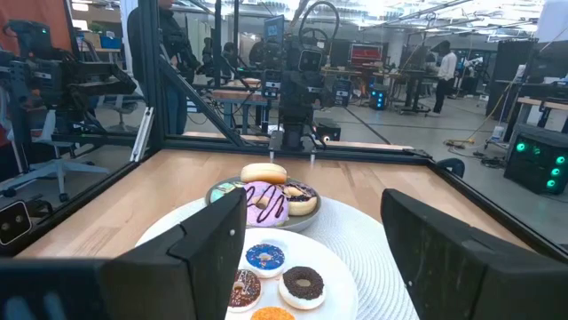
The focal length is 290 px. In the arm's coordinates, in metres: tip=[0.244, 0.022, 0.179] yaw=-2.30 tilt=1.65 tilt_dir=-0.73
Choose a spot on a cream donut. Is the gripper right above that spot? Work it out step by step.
Cream donut: pixel (267, 172)
Where the gripper would land: below the image
Gap right in the image ~ -0.029 m
Gap up in the image ~ 0.371 m
Image right, in the arm's axes = (cos(yaw), sin(yaw)) = (cos(-2.30), sin(-2.30)) = (-0.666, -0.746)
Image up, in the arm's axes = (-sin(yaw), cos(yaw)) = (0.746, -0.666)
Move = gap right * image right + gap up * image up = -0.029 * (-0.666, -0.746) + 0.371 * (0.746, -0.666) = (0.296, -0.225) m
Target = tip + move = (0.244, 0.022) + (0.296, -0.225) = (0.540, -0.203) m
Distance to move = sqrt(0.296**2 + (-0.225)**2) = 0.372 m
Lined up (within 0.02 m)? 0.372 >= 0.02, so no
